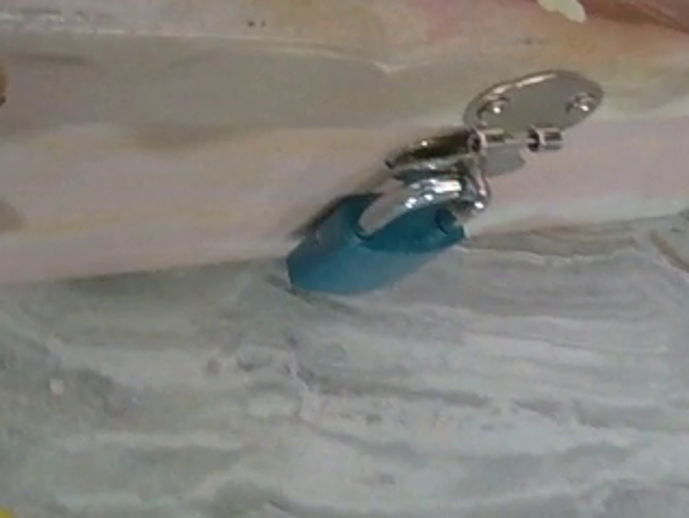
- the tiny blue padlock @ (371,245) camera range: 14.4 centimetres
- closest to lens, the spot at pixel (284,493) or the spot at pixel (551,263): The spot at pixel (284,493)
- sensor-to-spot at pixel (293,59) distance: 9.3 centimetres
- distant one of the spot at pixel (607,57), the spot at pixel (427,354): The spot at pixel (427,354)
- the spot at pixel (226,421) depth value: 16.3 centimetres
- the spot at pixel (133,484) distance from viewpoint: 15.3 centimetres
